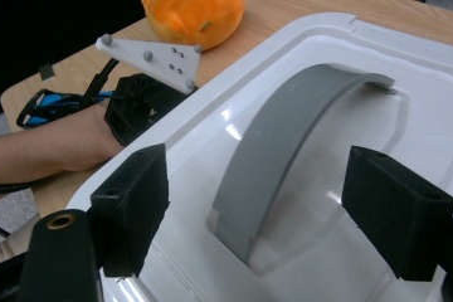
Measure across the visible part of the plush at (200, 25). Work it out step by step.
Real size: about 12.9 cm
Edges: (150, 25), (237, 25)
Apparent size = 237 - 150 = 87 px
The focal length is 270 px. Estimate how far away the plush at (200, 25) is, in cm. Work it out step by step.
Distance from the camera = focal length * real size / apparent size = 270 * 12.9 / 87 = 40.0 cm
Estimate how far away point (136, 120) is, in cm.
22.6
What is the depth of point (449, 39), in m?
0.363
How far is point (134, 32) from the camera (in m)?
0.502
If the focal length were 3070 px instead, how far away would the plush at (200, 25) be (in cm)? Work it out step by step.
Distance from the camera = focal length * real size / apparent size = 3070 * 12.9 / 87 = 455.2 cm
